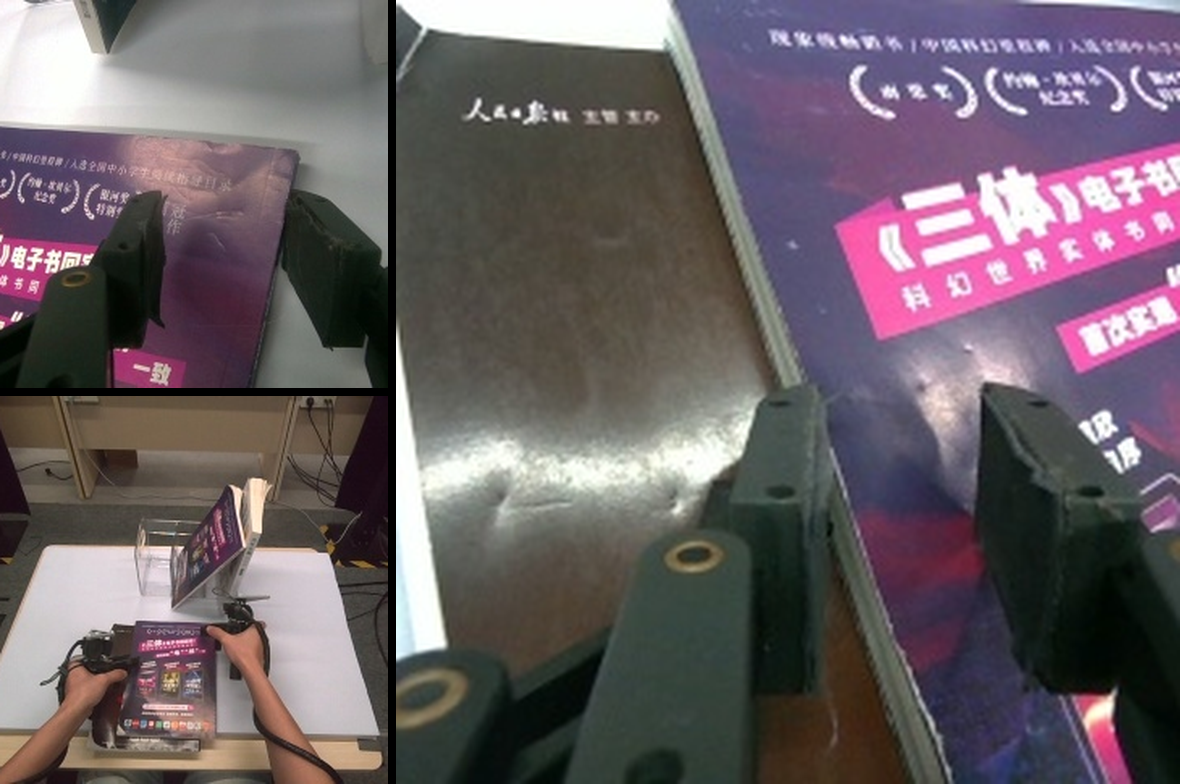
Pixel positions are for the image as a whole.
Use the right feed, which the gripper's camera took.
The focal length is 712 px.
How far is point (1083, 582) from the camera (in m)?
0.071
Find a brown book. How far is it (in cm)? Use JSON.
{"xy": [561, 344], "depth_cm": 10.8}
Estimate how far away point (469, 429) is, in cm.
9.9
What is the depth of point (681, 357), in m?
0.114
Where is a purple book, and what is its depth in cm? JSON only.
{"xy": [1135, 328], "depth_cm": 14.3}
